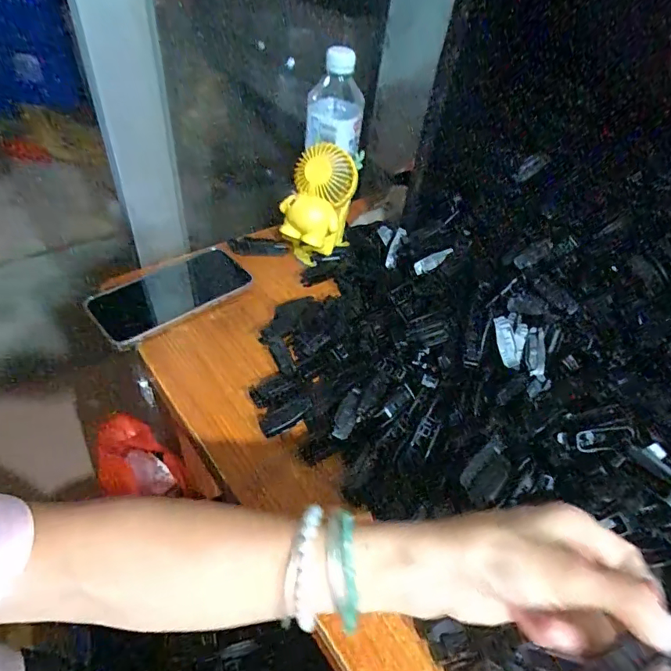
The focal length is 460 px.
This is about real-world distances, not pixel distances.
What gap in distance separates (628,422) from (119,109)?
1.808ft

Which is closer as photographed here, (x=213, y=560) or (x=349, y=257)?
(x=213, y=560)

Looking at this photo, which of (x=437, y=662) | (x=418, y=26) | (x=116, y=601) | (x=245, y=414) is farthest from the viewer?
(x=418, y=26)

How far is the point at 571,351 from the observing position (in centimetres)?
44.0

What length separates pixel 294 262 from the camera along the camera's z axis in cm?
57.4

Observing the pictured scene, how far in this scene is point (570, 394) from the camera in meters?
0.400

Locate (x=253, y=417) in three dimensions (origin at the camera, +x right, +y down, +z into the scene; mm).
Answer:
(-75, 75, 419)

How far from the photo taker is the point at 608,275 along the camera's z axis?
49.5cm

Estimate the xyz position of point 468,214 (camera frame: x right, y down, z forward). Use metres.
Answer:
(0.151, -0.138, 0.524)

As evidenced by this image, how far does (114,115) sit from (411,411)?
421mm

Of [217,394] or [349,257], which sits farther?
[349,257]

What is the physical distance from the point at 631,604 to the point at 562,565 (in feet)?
0.100

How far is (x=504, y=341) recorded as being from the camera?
0.439 meters

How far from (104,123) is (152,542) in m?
0.443

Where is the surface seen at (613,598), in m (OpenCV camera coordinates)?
(0.124, 0.118, 0.205)

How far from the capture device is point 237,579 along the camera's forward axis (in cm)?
24.8

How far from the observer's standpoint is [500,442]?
0.370 metres

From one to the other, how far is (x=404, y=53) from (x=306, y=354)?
0.688 meters

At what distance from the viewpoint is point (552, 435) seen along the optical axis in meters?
0.374

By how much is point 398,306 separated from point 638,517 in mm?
261

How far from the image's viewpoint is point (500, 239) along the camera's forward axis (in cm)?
50.1

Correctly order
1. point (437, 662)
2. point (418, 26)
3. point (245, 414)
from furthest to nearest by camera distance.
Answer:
point (418, 26)
point (245, 414)
point (437, 662)
